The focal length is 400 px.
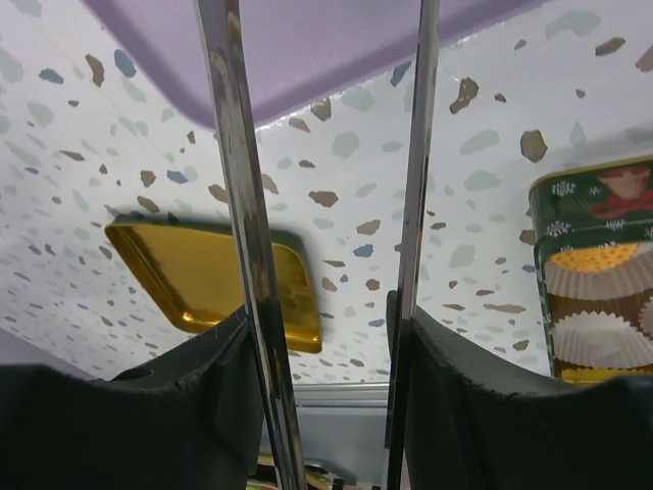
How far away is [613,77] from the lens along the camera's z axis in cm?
17.6

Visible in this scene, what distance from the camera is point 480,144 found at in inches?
8.46

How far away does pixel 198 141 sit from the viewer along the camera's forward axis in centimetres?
25.5

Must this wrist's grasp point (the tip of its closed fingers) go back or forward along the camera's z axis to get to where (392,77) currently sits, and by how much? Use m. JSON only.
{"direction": "forward", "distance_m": 0.048}

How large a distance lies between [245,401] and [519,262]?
0.774 ft

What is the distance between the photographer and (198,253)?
350mm

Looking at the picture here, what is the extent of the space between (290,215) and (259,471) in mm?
822

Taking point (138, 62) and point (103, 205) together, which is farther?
point (103, 205)

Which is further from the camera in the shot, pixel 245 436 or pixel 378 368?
pixel 378 368

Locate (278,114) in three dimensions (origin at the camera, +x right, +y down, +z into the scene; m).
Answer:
(-0.031, -0.075, 0.219)

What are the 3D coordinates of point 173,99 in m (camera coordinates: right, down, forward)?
(-0.088, -0.084, 0.220)

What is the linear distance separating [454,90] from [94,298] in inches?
18.41

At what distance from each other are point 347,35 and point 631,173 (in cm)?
15.4

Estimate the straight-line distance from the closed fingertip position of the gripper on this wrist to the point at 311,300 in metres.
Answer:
0.21

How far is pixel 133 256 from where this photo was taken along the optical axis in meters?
0.37

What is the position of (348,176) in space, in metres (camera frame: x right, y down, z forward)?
(0.009, -0.047, 0.251)

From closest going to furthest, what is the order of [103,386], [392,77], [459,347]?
[103,386] < [459,347] < [392,77]

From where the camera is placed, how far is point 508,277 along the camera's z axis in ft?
0.95

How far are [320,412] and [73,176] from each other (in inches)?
17.94

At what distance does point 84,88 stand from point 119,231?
13.4 cm

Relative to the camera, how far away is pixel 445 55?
7.25 inches

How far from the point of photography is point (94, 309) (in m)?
0.50

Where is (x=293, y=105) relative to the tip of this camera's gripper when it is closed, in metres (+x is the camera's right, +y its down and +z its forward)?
(-0.020, -0.095, 0.063)

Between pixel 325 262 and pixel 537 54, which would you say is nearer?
pixel 537 54

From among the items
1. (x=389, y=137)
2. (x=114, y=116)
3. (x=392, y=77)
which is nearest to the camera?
(x=392, y=77)

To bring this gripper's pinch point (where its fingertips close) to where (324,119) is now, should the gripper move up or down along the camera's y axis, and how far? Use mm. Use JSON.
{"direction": "up", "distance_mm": 91}

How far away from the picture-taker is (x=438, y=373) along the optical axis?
78mm
